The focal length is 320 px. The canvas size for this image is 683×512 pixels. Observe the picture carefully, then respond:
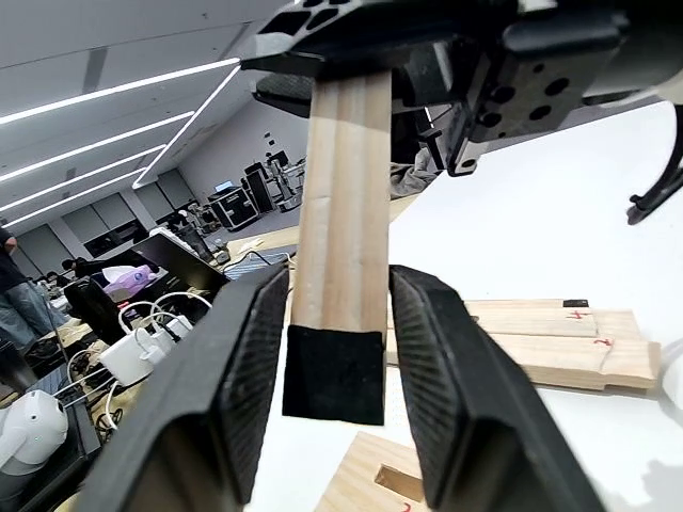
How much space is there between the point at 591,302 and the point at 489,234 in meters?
0.219

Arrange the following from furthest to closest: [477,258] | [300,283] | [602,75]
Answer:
[477,258] > [602,75] > [300,283]

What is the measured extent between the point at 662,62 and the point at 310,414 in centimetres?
17.8

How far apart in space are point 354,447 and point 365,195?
214 mm

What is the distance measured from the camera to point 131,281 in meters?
1.067

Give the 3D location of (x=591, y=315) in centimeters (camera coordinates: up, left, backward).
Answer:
(-4.2, -20.6, -26.4)

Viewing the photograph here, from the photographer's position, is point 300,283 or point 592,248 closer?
point 300,283

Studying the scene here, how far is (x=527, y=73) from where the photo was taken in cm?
11.6

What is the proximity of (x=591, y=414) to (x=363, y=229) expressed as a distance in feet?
0.757

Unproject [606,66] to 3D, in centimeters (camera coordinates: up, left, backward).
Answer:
(7.4, -10.0, -12.0)

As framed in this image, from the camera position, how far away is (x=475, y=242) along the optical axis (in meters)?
0.503

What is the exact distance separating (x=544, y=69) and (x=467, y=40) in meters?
0.030

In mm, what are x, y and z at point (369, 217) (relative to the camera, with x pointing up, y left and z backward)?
(15, -10, -102)

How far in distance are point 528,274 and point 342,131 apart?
1.147ft

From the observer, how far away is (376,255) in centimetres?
9.9

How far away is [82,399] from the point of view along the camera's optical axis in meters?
0.631

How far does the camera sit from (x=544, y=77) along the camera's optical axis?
0.117m

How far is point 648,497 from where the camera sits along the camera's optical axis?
16.8 cm

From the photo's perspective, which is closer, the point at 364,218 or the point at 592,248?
the point at 364,218

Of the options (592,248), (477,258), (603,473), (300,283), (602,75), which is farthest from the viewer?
(477,258)

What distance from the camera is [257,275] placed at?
0.089m

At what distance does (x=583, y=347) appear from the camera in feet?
0.799

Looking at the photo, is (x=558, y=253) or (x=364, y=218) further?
(x=558, y=253)
